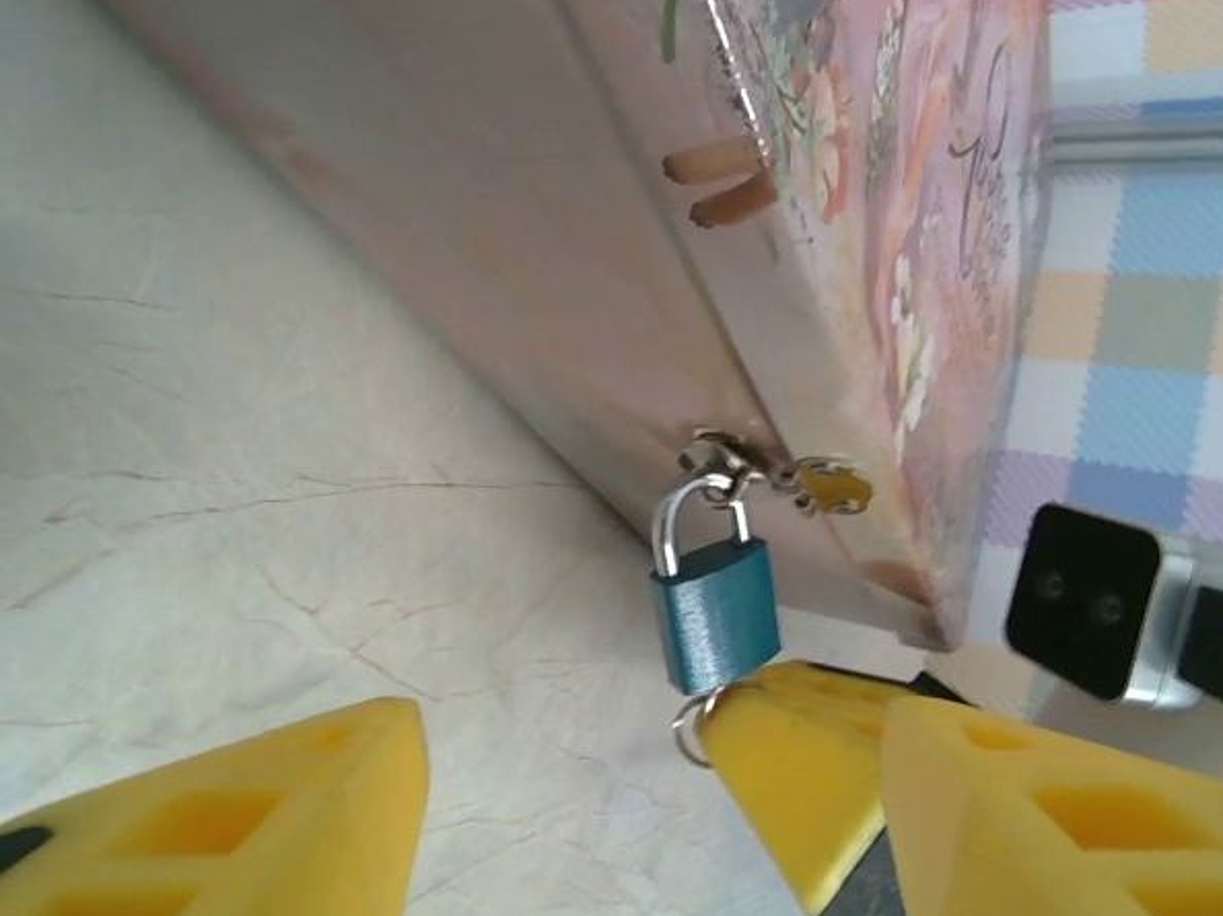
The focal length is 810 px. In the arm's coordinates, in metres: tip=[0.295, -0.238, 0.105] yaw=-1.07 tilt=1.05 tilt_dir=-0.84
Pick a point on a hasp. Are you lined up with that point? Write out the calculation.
Hasp: at (758, 466)
Spot straight below the gripper: (210, 584)
Gap right in the image ≈ 0.072 m
Gap up in the image ≈ 0.011 m
Image right, in the arm's axes = (cos(yaw), sin(yaw)) = (cos(-1.07), sin(-1.07)) = (0.480, -0.877)
Image up, in the arm's axes = (-sin(yaw), cos(yaw)) = (0.877, 0.480)
Move = gap right × image right + gap up × image up = 0.072 × (0.480, -0.877) + 0.011 × (0.877, 0.480) = (0.044, -0.058) m
Target = tip + move = (0.295, -0.238) + (0.044, -0.058) = (0.339, -0.296) m
Distance to move = √(0.044² + (-0.058)²) = 0.073 m
Lined up (within 0.02 m)? 0.073 ≥ 0.02, so no
